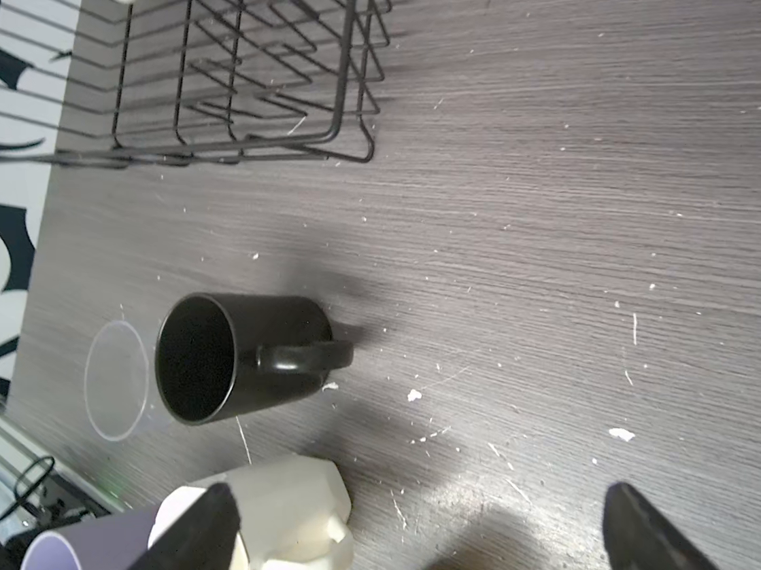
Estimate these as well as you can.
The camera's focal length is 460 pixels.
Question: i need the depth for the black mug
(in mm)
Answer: ~288 mm

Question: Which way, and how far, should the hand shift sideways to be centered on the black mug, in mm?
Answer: left 118 mm

